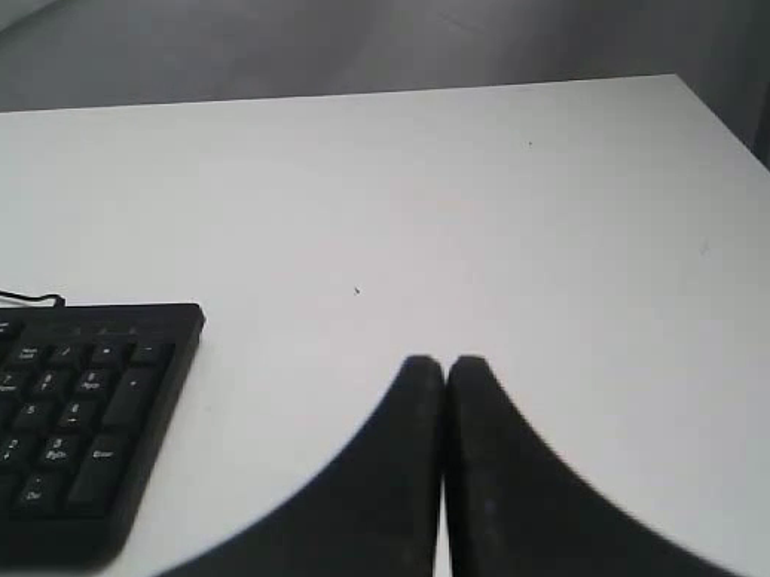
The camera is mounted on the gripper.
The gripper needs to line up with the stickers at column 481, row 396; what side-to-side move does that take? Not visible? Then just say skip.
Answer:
skip
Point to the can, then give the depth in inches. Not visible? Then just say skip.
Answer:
skip
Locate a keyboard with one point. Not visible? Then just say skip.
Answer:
column 58, row 421
